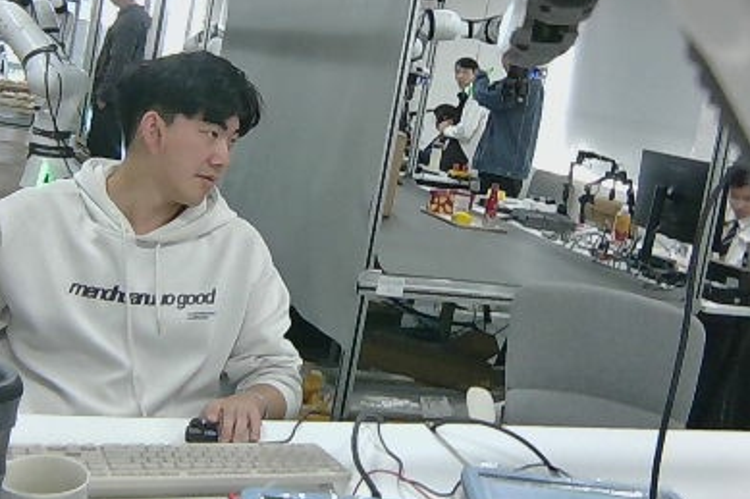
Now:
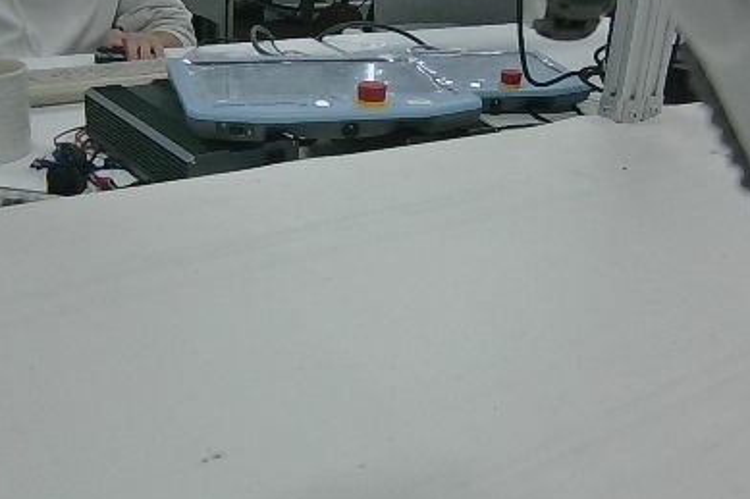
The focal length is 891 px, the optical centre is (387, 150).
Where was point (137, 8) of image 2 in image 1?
[247, 355]
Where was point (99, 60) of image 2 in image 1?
[189, 437]
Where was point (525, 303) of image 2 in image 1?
out of view
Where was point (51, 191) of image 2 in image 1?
out of view
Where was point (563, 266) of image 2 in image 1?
out of view
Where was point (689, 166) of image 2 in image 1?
out of view
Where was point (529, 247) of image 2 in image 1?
out of view
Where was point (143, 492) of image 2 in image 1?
out of view
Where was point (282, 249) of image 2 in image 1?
out of view
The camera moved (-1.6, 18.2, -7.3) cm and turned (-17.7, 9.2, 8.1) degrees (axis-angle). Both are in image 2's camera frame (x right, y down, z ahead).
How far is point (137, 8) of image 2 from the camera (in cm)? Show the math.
In image 1: (247, 355)
Lens distortion: small
Without the rotation = (247, 355) rotated by (17.7, -9.2, -8.1) degrees = (112, 107)
Parallax in y = 107 - 8 = 99 px
Pixels from centre = 107 - 150 = -43 px
Depth = (focal length * move down - pixels from centre * move ahead) / parallax = (891 * 18.2 - (-43) * (-7.3)) / 99 = (16216.2 - 313.9) / 99 = 15902.3 / 99 = 160.6 cm
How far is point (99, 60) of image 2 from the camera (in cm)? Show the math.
In image 1: (189, 437)
Lens distortion: small
Without the rotation = (189, 437) rotated by (17.7, -9.2, -8.1) degrees = (71, 194)
Parallax in y = 194 - 60 = 134 px
Pixels from centre = 194 - 150 = 44 px
Depth = (focal length * move down - pixels from centre * move ahead) / parallax = (891 * 18.2 - 44 * (-7.3)) / 134 = (16216.2 - (-321.2)) / 134 = 16537.4 / 134 = 123.4 cm
